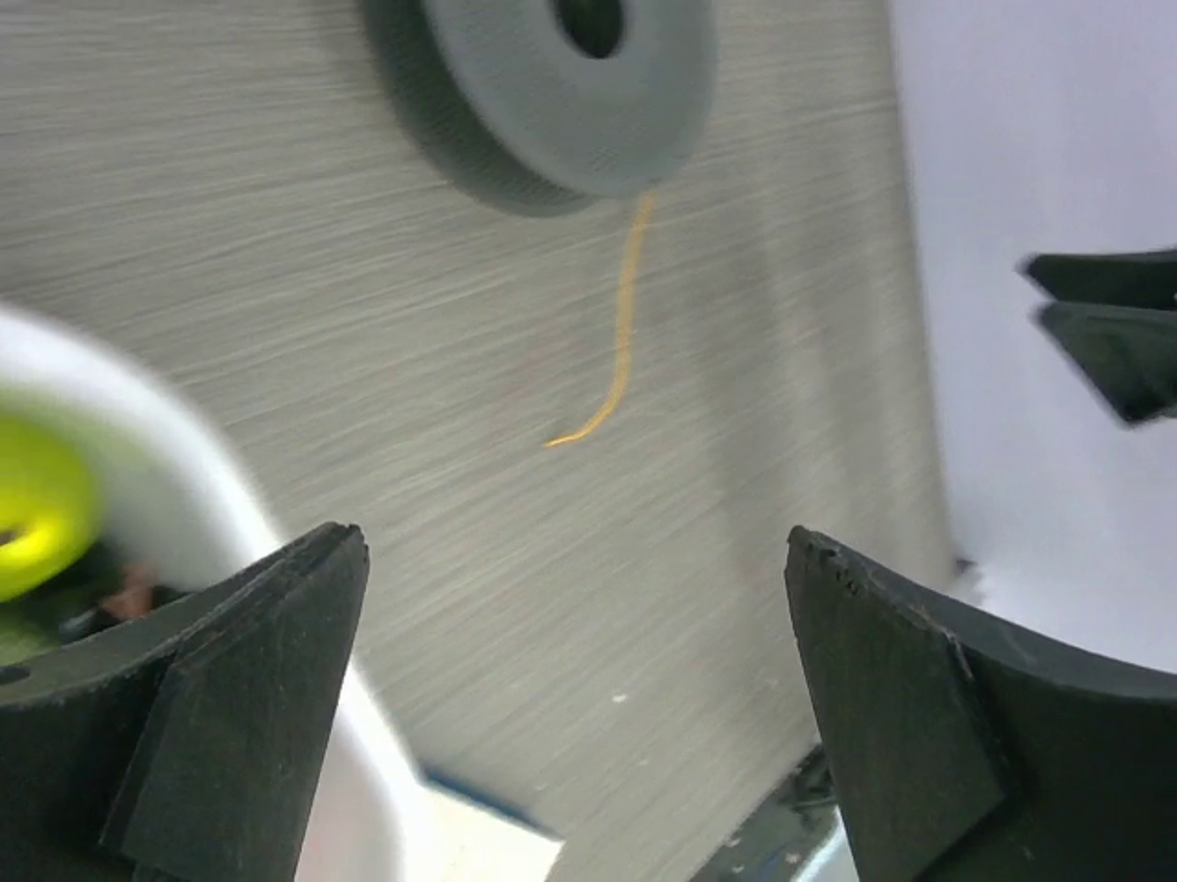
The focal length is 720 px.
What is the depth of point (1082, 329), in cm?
36.8
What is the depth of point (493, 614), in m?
0.45
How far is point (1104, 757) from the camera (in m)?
0.06
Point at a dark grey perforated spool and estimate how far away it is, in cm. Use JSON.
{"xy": [554, 105], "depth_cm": 36.7}
